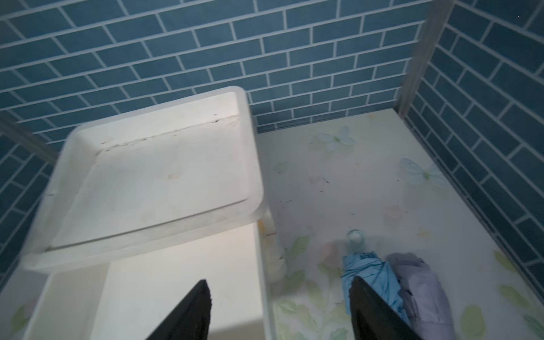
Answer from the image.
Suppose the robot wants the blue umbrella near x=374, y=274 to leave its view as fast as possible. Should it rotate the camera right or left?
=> left
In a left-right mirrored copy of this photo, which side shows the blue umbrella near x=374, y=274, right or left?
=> left
